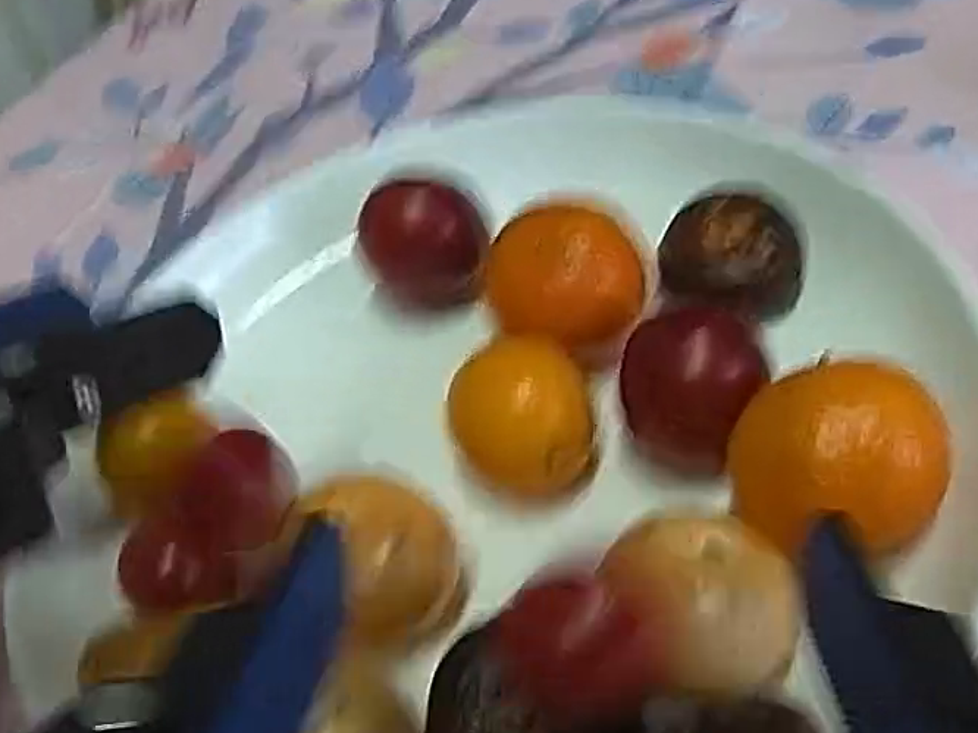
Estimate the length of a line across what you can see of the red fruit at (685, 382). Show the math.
Physical size ≈ 3.9 cm
Opposite edges: (648, 457), (724, 308)
Size in pixels = √((724 - 648)² + (457 - 308)²) = 167 px
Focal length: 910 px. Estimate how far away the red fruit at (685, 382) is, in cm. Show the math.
Distance from the camera = focal length × physical size / size in pixels = 910 × 3.9 / 167 = 21.3 cm
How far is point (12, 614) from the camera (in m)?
0.18
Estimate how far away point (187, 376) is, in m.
0.16
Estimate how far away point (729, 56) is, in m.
0.35
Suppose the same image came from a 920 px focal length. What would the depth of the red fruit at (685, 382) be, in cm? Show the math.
Distance from the camera = focal length × physical size / size in pixels = 920 × 3.9 / 167 = 21.5 cm
